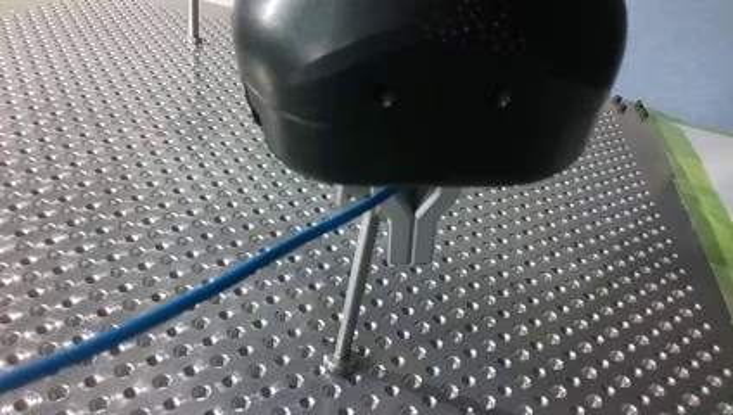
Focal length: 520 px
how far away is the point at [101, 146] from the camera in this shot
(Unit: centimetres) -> 41.2 cm
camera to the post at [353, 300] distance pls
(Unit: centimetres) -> 25.2 cm
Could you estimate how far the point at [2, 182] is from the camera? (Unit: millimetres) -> 356 mm
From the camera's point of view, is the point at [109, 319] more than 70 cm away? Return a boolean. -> false
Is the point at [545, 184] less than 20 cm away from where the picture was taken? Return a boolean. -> false
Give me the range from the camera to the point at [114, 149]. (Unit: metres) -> 0.413 m
